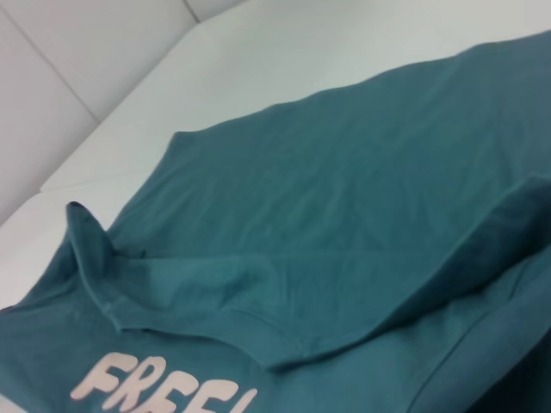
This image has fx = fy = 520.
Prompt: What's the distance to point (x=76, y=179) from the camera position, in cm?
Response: About 88 cm

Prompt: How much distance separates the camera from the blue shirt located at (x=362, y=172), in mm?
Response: About 437 mm

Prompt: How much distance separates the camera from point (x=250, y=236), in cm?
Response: About 45 cm

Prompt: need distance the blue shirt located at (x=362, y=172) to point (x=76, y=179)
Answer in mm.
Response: About 608 mm

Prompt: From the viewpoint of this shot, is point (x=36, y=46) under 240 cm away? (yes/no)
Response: Yes

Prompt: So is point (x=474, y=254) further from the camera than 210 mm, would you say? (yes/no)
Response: Yes

